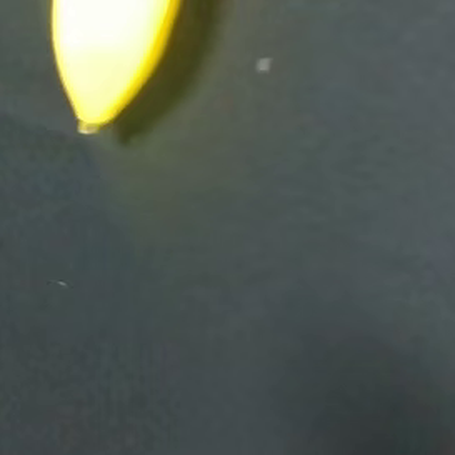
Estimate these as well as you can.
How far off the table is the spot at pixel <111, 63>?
Its height is 3.3 cm.

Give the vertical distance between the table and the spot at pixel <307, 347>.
It's 0.0 cm up.

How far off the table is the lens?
It's 29.8 cm up.

